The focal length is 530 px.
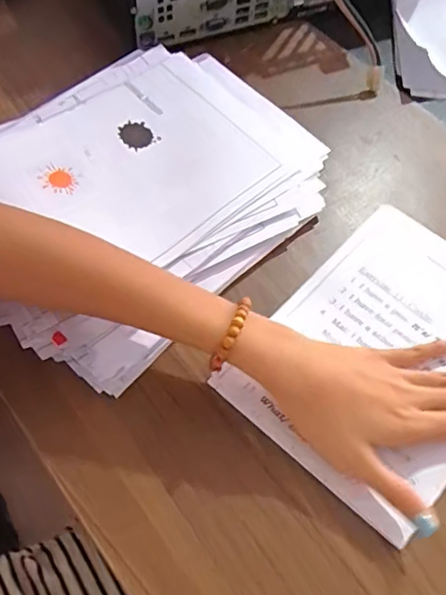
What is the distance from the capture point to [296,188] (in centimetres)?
40.3

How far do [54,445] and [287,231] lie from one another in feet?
0.723

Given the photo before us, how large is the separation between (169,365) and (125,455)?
6.6cm

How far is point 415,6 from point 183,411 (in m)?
0.474

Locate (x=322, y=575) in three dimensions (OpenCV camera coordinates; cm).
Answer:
(5.5, 15.5, 28.4)

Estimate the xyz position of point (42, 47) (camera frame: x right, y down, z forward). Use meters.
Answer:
(-0.189, -0.259, 0.570)

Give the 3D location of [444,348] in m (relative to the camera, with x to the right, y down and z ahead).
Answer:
(0.148, 0.035, 0.352)

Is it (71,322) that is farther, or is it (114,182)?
(114,182)

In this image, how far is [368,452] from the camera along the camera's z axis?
0.286m

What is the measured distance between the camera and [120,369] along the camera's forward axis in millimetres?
330

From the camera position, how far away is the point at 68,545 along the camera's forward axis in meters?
0.486

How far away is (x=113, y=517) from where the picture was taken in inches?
11.67

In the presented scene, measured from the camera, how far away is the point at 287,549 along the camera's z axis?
29.0 centimetres

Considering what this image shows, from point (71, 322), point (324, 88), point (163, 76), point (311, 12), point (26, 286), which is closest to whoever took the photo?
point (26, 286)

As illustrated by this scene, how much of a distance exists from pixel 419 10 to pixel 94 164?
1.240 ft

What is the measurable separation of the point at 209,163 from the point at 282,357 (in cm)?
17.9

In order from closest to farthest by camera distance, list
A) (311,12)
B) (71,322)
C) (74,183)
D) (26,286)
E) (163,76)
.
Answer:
(26,286)
(71,322)
(74,183)
(163,76)
(311,12)

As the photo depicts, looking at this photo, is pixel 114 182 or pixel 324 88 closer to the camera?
pixel 114 182

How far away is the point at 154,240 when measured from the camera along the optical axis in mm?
373

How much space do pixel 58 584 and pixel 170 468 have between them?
22.3 centimetres

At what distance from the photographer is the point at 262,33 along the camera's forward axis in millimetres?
535

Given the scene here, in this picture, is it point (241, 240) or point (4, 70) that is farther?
point (4, 70)

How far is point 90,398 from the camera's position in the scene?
0.330 metres
